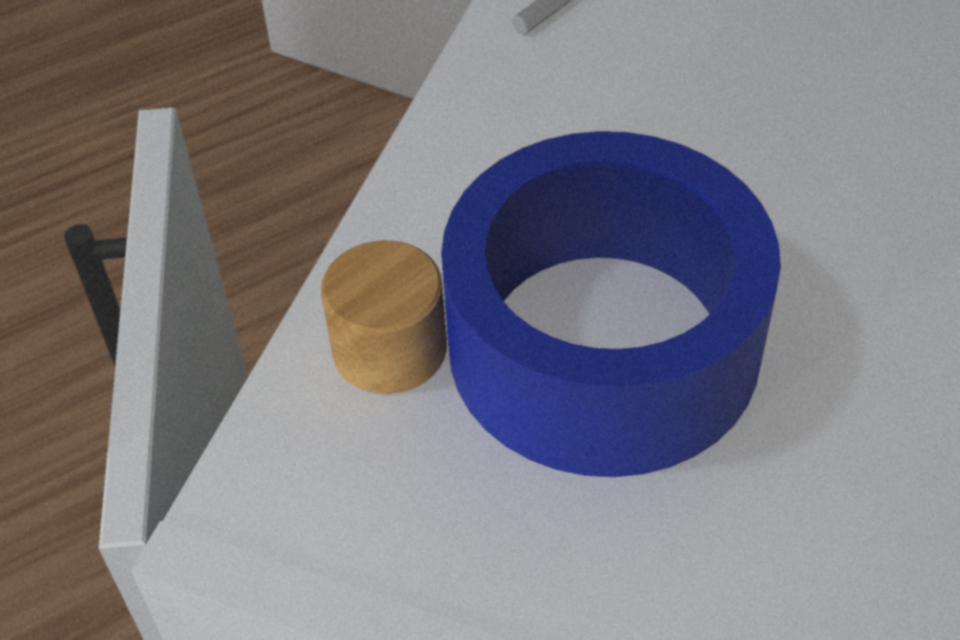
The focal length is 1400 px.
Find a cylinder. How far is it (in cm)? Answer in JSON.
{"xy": [385, 316], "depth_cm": 43.0}
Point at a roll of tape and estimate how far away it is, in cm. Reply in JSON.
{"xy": [608, 219], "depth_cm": 47.1}
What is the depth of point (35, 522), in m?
0.657
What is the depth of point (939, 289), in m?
0.474
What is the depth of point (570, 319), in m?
0.470
